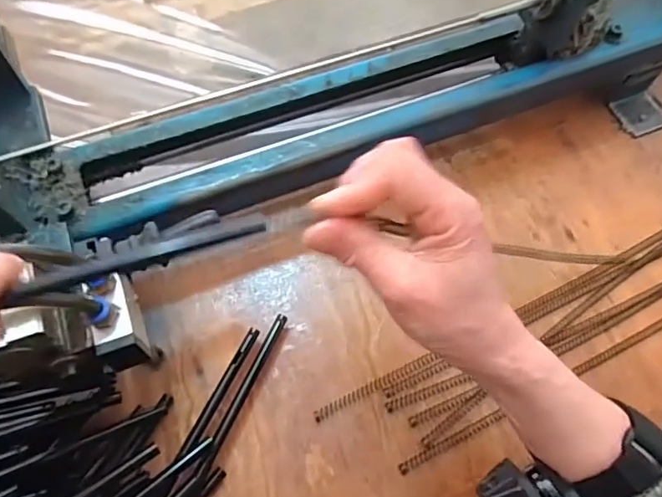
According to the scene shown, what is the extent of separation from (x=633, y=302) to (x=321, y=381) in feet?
0.936

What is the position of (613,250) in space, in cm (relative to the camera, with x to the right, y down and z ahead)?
(26.4, 0.2, 45.9)

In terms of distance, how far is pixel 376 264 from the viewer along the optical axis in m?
0.242

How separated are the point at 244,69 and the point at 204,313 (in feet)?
0.893

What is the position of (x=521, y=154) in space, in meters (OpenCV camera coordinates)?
(0.194, -0.095, 0.503)

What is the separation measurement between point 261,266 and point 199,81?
0.734ft

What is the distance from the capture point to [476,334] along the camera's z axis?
23.6 cm

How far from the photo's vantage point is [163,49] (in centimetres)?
53.4

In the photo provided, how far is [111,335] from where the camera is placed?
0.912ft

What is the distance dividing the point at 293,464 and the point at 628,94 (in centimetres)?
49.5

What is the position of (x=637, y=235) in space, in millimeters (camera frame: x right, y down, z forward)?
(292, -12, 468)

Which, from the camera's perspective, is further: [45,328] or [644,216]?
[644,216]

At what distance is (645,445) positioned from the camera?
25.6 cm

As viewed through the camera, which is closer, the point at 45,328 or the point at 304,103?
the point at 45,328

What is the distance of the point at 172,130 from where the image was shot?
0.391 m

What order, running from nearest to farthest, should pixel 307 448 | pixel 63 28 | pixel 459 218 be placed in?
pixel 459 218 → pixel 307 448 → pixel 63 28

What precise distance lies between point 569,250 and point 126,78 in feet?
1.559

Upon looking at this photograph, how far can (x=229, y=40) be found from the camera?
0.550 meters

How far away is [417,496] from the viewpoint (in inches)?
14.15

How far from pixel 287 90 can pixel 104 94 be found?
221 mm

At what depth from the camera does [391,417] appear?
386 millimetres

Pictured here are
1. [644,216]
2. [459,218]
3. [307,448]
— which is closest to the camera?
[459,218]

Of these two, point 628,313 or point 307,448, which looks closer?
point 307,448
